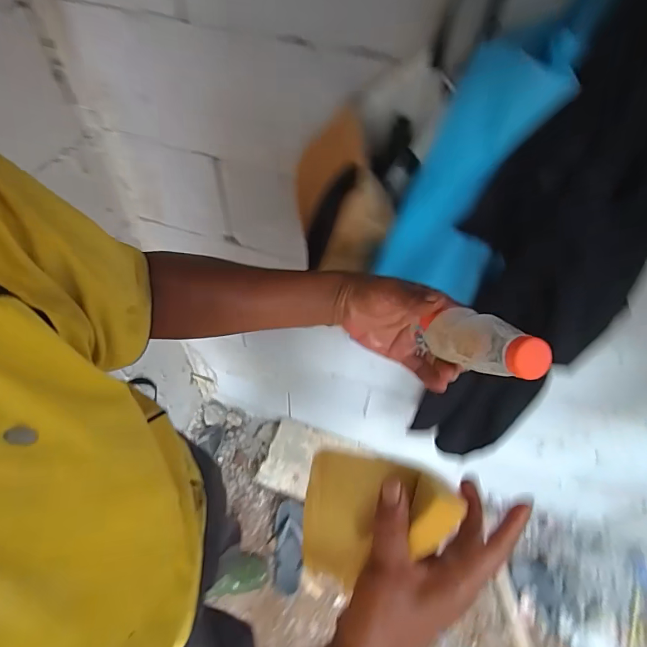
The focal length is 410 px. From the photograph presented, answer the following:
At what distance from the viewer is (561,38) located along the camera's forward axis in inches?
14.33

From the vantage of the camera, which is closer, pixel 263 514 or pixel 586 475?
pixel 586 475

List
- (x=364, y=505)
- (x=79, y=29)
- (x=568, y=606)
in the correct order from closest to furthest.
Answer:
(x=364, y=505)
(x=79, y=29)
(x=568, y=606)

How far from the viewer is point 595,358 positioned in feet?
2.495

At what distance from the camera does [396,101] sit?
0.505 meters

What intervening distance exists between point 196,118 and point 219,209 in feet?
0.593

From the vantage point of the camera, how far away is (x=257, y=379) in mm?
1308

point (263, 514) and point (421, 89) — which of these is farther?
point (263, 514)

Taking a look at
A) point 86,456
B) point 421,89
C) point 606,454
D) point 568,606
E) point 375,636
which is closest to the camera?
point 86,456

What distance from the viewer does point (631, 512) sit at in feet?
3.951

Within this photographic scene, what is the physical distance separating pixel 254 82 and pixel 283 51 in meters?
0.074

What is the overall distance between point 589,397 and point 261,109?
0.854m

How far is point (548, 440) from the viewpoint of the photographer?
1.037 metres

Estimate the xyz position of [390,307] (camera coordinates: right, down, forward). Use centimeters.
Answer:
(6.4, -1.6, 39.4)

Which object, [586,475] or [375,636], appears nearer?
[375,636]

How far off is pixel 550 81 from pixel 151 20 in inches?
21.21

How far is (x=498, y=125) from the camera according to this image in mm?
389

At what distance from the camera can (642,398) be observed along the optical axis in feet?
2.657

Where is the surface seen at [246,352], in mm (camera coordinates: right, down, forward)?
(-223, 85, 1192)

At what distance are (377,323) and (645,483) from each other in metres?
1.064

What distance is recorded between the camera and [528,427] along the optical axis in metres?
1.017

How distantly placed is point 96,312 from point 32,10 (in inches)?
23.93

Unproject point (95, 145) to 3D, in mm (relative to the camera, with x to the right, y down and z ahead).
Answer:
(-428, -335, 773)
